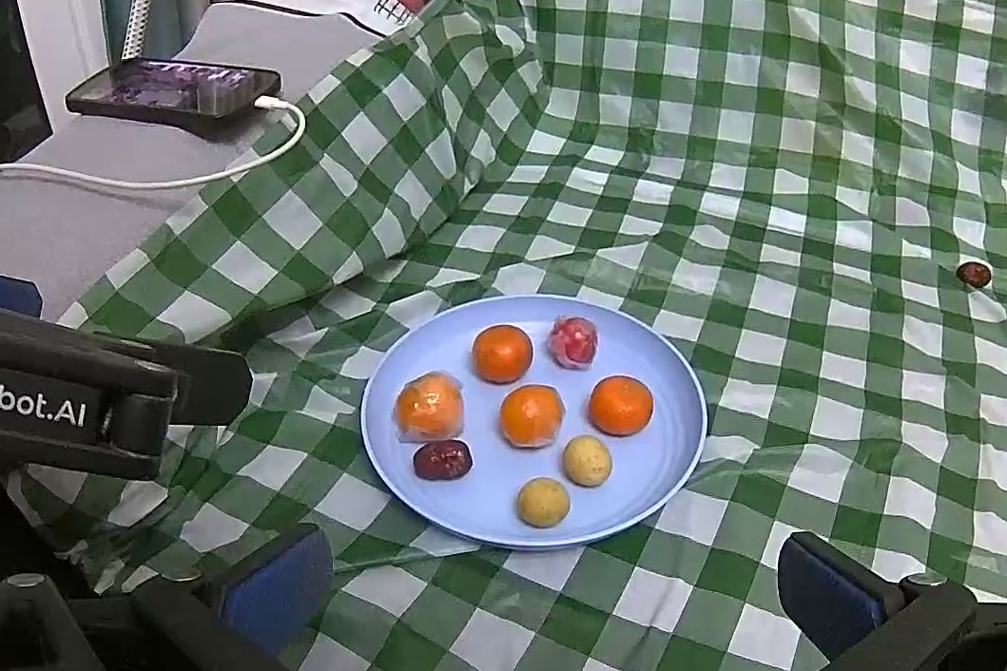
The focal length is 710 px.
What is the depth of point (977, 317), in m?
0.507
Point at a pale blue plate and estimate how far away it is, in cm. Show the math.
Position in the image: (654, 462)
Edge pixels: (361, 422), (706, 422)
Apparent span = 706 − 361 = 345 px
True span ≈ 20.0 cm
Depth = focal length × true span ÷ apparent span = 710 × 20.0 ÷ 345 = 41.2 cm
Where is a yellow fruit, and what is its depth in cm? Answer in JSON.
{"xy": [586, 458], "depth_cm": 38.9}
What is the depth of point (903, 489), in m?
0.391
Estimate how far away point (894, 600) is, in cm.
8.9
